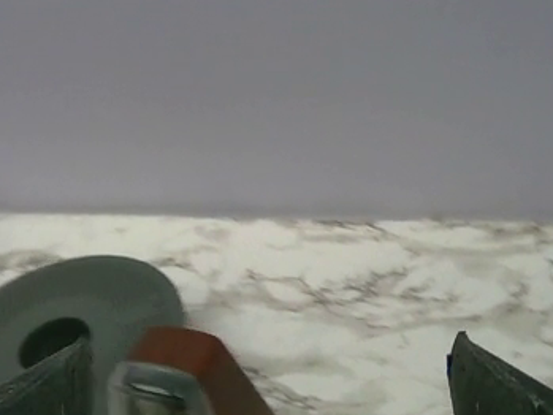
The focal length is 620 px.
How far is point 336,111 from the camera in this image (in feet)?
1.909

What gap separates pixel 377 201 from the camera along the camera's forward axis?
62.8cm

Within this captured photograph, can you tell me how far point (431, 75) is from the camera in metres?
0.542

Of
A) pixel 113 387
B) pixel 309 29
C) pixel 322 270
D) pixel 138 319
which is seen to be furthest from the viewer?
pixel 322 270

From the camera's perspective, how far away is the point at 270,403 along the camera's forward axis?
46.8 centimetres

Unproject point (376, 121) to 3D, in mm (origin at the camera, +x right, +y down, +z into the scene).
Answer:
(92, -78, 578)

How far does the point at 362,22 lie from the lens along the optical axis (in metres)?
0.530

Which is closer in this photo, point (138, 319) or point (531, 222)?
point (138, 319)

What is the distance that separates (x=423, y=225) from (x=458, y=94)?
134mm

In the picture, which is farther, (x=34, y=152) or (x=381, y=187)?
(x=34, y=152)

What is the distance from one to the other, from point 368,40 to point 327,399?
0.298 metres

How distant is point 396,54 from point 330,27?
60 mm

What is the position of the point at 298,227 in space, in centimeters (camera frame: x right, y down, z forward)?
(2.3, 2.1, 64.1)

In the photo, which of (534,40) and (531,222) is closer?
(534,40)

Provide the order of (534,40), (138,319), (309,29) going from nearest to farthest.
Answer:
(138,319) → (534,40) → (309,29)

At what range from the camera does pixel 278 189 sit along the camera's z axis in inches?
25.49

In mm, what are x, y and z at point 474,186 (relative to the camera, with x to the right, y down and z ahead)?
(189, -20, 592)

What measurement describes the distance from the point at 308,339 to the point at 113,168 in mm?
303

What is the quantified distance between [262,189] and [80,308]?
0.236 metres

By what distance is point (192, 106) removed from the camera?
2.016 ft

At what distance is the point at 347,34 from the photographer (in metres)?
0.538

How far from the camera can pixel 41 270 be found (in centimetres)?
53.8

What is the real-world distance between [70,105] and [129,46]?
0.329ft
